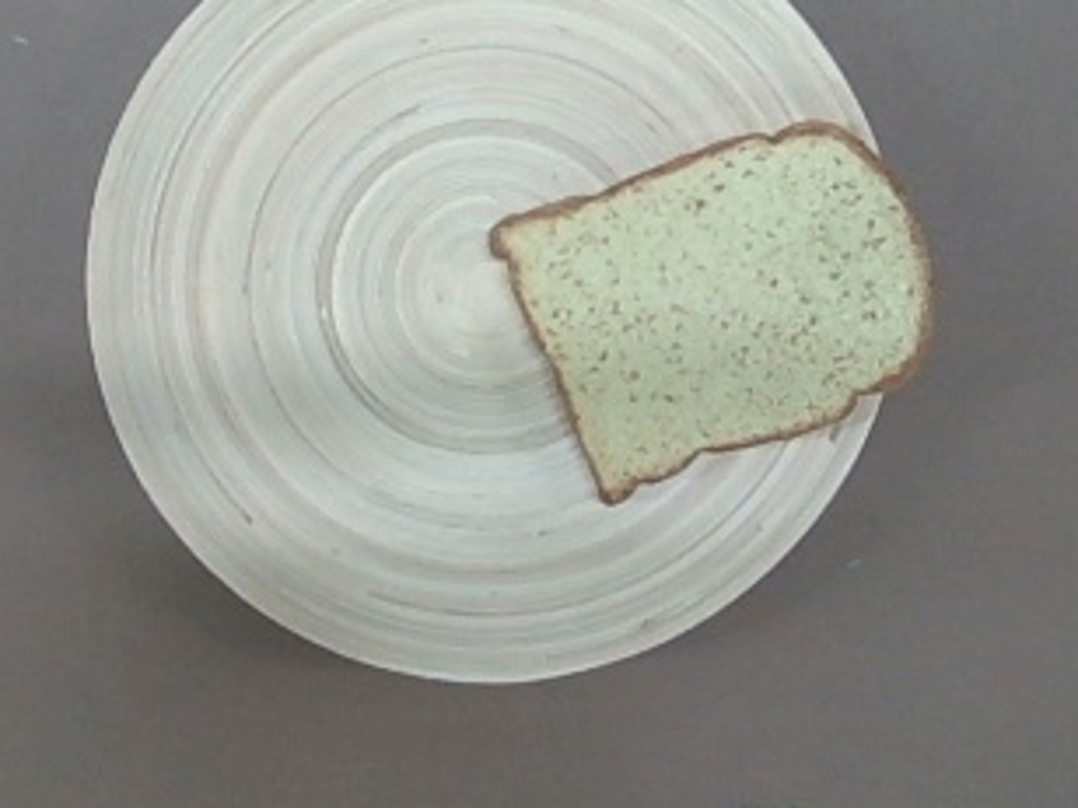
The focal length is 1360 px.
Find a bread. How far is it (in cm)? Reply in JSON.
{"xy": [715, 306], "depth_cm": 49.4}
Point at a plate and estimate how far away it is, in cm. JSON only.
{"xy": [467, 54], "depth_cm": 50.3}
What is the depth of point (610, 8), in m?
0.493
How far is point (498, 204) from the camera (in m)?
0.524
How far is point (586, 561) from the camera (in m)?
0.532
